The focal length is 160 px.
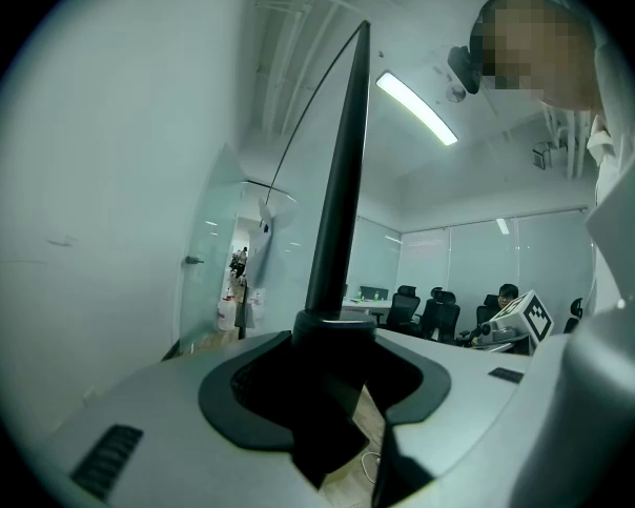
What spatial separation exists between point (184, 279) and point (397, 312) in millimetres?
2723

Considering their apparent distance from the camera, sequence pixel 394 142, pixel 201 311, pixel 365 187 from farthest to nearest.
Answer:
pixel 365 187
pixel 394 142
pixel 201 311

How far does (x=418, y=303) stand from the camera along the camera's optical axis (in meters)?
1.953

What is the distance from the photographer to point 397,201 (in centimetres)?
312.5

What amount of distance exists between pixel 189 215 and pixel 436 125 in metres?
2.603

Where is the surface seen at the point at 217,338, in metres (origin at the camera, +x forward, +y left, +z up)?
(1.714, 1.297, -1.088)

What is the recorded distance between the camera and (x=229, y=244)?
212.6 cm

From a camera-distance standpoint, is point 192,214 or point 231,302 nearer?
point 192,214

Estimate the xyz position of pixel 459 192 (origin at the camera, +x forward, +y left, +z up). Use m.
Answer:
(2.046, -2.392, 1.030)

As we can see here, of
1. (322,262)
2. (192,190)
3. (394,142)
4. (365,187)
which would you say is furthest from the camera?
(365,187)

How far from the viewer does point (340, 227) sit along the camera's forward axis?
0.106m

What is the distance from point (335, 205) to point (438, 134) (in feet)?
6.844

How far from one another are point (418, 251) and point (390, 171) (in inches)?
68.13

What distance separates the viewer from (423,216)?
267.4 cm

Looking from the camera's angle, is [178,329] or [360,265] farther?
[360,265]

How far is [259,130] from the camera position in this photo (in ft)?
7.302

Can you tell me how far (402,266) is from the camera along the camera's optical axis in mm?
2942

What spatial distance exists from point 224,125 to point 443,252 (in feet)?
11.610

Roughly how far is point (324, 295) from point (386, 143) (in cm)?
313.2

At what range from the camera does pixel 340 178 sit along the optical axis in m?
0.109

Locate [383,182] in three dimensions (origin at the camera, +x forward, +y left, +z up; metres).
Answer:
(3.016, -1.368, 1.495)

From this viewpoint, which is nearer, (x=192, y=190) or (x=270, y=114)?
(x=192, y=190)

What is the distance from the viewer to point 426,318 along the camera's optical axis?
1.840 metres
